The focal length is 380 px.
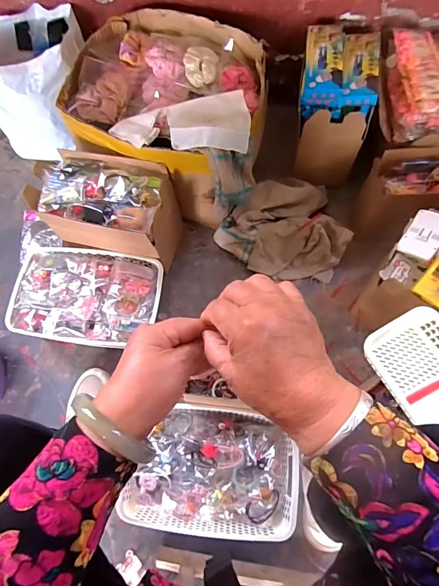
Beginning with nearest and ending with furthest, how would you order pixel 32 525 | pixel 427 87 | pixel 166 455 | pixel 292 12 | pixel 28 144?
pixel 32 525, pixel 166 455, pixel 427 87, pixel 292 12, pixel 28 144

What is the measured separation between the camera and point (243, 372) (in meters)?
0.260

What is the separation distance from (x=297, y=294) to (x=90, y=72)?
71.2cm

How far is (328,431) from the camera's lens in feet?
0.814

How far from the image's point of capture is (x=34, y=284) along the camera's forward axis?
2.478 ft

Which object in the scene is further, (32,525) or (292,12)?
(292,12)

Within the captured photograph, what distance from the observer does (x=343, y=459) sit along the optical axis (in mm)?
242

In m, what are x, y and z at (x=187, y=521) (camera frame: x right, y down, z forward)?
(-0.055, 0.387, 0.630)

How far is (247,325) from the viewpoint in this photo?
257 mm

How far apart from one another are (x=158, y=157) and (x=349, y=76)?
418mm

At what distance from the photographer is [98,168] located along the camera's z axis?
28.02 inches

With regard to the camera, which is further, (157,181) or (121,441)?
(157,181)

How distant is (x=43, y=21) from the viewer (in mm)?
842

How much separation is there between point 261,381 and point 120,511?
1.662ft

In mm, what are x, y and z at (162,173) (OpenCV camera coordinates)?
(-109, -225, 706)

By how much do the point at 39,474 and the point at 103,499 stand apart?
0.048m

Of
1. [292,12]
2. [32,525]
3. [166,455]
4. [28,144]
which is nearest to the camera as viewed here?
[32,525]

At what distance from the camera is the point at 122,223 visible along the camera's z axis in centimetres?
67.4

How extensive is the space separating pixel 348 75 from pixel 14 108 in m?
0.714

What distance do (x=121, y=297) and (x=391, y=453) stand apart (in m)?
0.596

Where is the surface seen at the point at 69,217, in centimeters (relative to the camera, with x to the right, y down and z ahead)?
(-27.9, -14.1, 68.8)

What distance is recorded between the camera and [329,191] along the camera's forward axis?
0.940 metres

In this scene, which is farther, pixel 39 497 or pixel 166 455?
pixel 166 455
